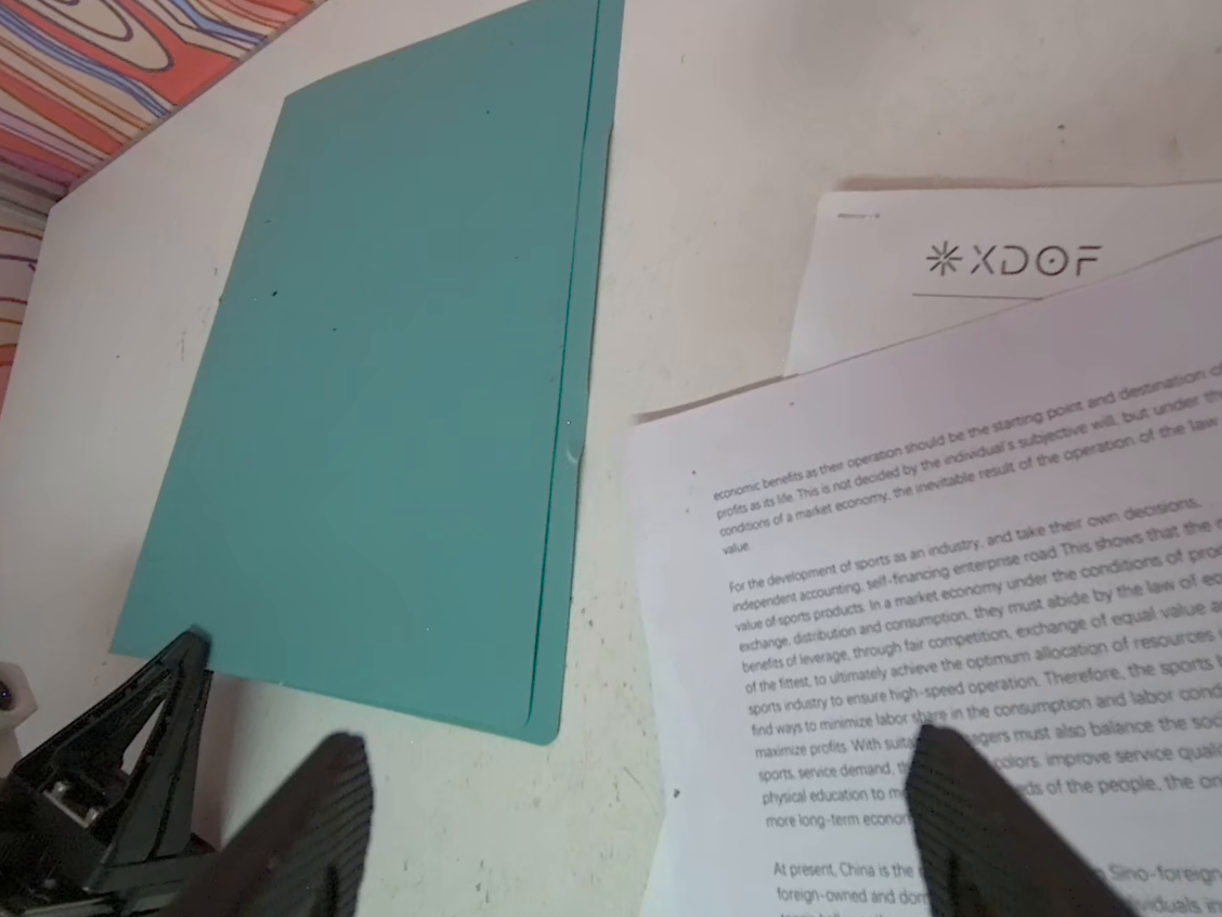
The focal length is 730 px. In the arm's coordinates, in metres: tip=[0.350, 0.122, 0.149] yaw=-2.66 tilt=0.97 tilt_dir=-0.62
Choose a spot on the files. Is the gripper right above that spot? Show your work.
Files: pixel (1093, 608)
Where the gripper would land: (892, 707)
Gap right in the picture ≈ 0.052 m
Gap up in the picture ≈ 0.022 m
Picture right, in the arm's axes = (cos(yaw), sin(yaw)) = (cos(-2.66), sin(-2.66)) = (-0.886, -0.463)
Picture up, in the arm's axes = (-sin(yaw), cos(yaw)) = (0.463, -0.886)
Move = gap right × picture right + gap up × picture up = 0.052 × (-0.886, -0.463) + 0.022 × (0.463, -0.886) = (-0.036, -0.044) m
Goal = tip + move = (0.350, 0.122) + (-0.036, -0.044) = (0.314, 0.078) m
Distance to move = √((-0.036)² + (-0.044)²) = 0.057 m
Lined up (within 0.02 m)? 0.057 ≥ 0.02, so no
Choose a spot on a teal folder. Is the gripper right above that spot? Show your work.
Teal folder: pixel (394, 361)
Where the gripper would land: (892, 707)
Gap right in the picture ≈ -0.219 m
Gap up in the picture ≈ 0.139 m
Picture right, in the arm's axes = (cos(yaw), sin(yaw)) = (cos(-2.66), sin(-2.66)) = (-0.886, -0.463)
Picture up, in the arm's axes = (-sin(yaw), cos(yaw)) = (0.463, -0.886)
Move = gap right × picture right + gap up × picture up = -0.219 × (-0.886, -0.463) + 0.139 × (0.463, -0.886) = (0.258, -0.022) m
Goal = tip + move = (0.350, 0.122) + (0.258, -0.022) = (0.608, 0.100) m
Distance to move = √(0.258² + (-0.022)²) = 0.259 m
Lined up (within 0.02 m)? 0.259 ≥ 0.02, so no
